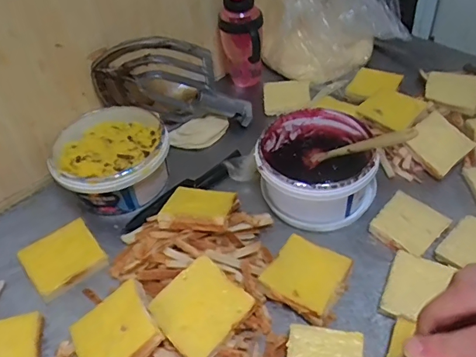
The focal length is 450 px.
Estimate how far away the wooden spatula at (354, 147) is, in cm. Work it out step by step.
Edge pixels: (303, 161), (417, 130)
Real size: about 20.1 cm
Apparent size = sqrt((417 - 303)^2 + (161 - 130)^2) = 118 px
Depth = focal length * real size / apparent size = 450 * 20.1 / 118 = 76.7 cm
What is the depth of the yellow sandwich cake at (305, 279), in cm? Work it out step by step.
Edge pixels: (272, 260), (337, 300)
Real size: about 11.7 cm
Apparent size = sqrt((337 - 272)^2 + (300 - 260)^2) = 76 px
Depth = focal length * real size / apparent size = 450 * 11.7 / 76 = 69.3 cm
